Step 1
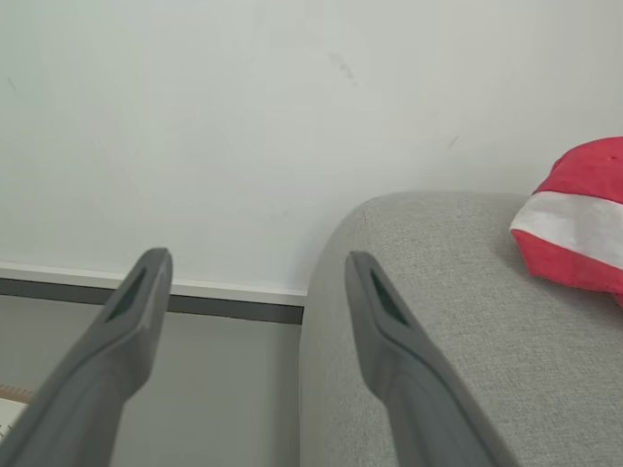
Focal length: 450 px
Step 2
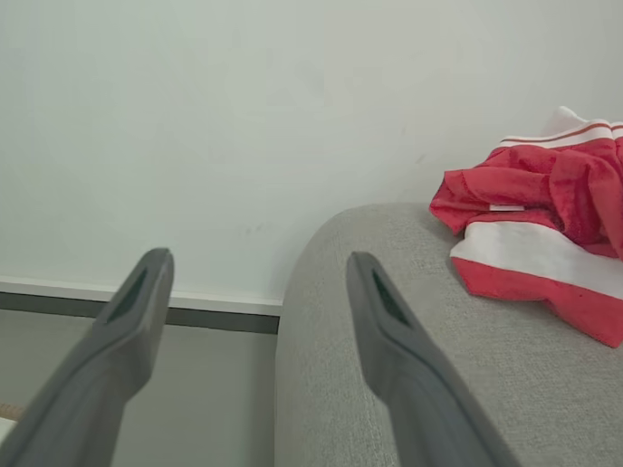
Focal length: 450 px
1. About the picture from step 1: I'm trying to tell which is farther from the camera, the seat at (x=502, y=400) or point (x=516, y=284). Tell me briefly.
Point (x=516, y=284).
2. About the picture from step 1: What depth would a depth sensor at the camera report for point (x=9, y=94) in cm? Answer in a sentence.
That's 54.8 cm.
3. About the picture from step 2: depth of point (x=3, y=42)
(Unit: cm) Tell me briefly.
50.5 cm.
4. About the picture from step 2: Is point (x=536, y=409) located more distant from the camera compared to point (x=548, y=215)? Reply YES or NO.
NO
